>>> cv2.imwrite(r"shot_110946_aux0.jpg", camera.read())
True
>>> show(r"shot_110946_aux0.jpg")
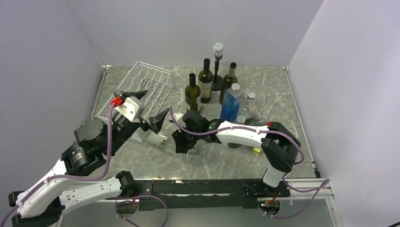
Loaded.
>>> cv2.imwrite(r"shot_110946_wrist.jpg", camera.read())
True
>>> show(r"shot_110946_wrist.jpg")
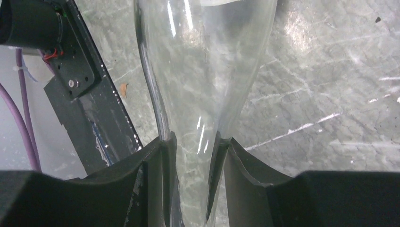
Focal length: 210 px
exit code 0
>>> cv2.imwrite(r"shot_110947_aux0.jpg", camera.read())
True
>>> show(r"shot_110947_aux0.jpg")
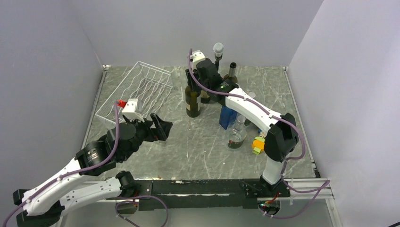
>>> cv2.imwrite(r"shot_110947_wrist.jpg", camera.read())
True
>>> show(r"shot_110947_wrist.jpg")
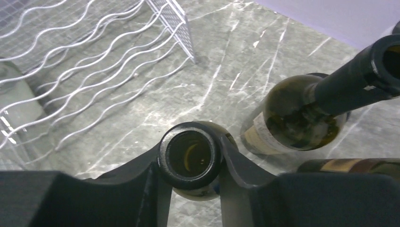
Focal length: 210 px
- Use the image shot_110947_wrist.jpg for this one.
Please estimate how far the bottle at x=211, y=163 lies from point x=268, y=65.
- 351 millimeters
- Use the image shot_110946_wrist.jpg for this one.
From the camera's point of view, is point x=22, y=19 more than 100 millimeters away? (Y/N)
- Y
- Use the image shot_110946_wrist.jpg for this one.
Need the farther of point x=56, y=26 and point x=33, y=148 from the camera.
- Point x=33, y=148
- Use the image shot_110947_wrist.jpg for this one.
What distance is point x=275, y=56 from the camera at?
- 414 millimeters
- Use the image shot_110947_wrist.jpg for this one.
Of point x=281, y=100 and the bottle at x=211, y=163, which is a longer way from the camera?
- Point x=281, y=100
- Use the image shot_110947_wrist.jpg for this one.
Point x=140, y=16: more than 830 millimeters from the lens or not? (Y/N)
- N
